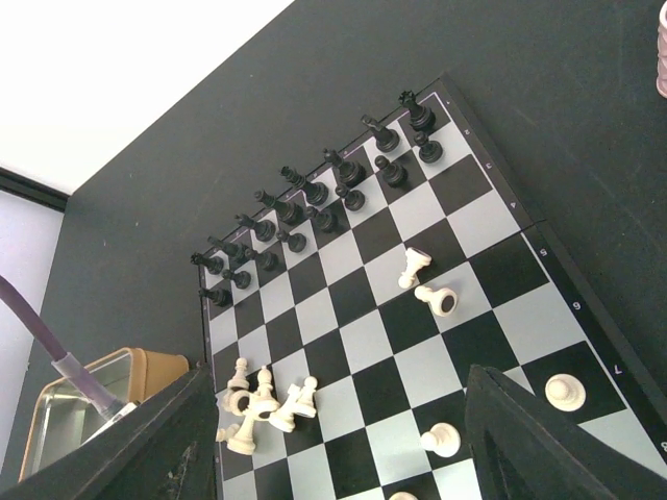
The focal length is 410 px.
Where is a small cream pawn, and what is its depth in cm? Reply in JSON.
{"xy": [441, 440], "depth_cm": 19.9}
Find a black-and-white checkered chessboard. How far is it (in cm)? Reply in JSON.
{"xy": [329, 317], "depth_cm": 27.9}
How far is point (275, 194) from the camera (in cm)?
38.6
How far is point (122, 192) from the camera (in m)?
0.62
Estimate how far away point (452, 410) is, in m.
0.21
